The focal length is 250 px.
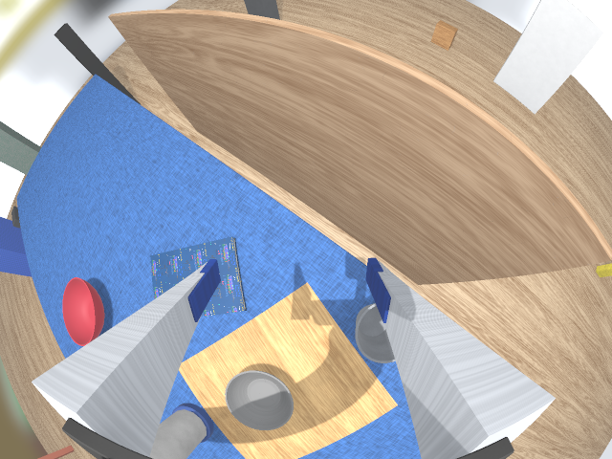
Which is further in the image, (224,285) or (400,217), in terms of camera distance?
(400,217)

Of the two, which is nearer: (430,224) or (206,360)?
(206,360)

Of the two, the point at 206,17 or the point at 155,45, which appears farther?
the point at 155,45

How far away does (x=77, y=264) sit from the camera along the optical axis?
0.465 meters

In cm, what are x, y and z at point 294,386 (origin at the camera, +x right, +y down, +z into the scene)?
(-2.1, 27.0, 36.4)

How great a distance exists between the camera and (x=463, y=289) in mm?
1176

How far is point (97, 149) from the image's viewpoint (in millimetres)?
550

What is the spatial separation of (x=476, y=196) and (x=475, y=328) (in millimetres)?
1178

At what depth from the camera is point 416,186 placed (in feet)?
1.649

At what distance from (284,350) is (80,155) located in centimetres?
87.4

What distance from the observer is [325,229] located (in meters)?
1.334

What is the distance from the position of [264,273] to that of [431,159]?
1.180 ft

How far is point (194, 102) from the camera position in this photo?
1008 mm

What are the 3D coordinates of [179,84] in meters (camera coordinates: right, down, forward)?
(-0.583, -0.666, 0.895)

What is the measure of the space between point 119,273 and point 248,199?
35.5 cm

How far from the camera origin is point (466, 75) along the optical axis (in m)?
1.527

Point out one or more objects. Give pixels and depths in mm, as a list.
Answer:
- bowl (259, 400): 359 mm
- cup (373, 336): 371 mm
- book (190, 260): 421 mm

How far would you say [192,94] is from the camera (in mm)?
910
